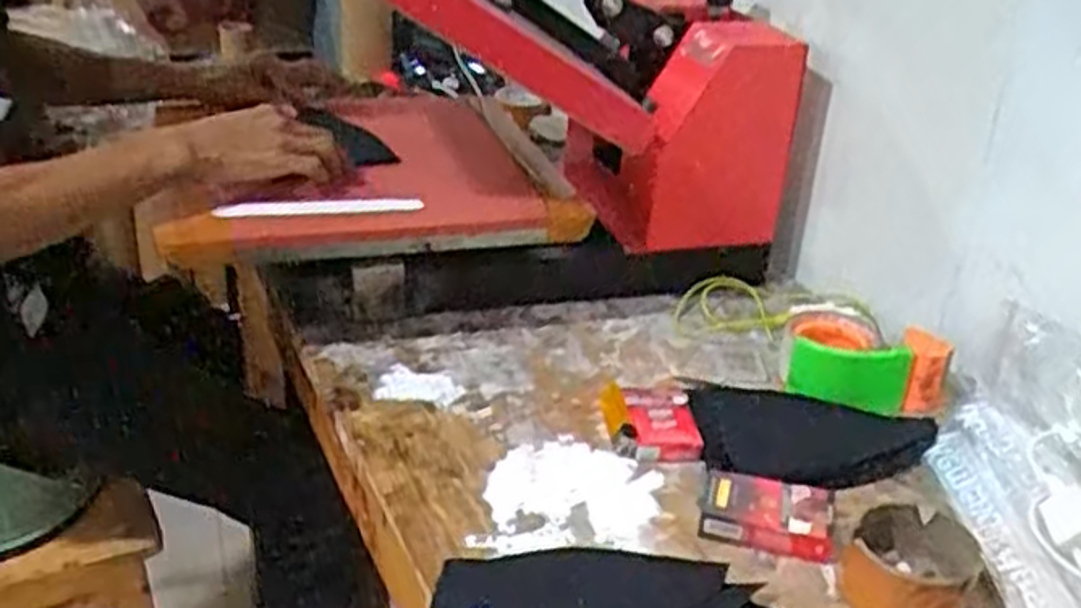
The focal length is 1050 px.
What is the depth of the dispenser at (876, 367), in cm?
93.2
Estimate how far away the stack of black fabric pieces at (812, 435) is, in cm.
85.4
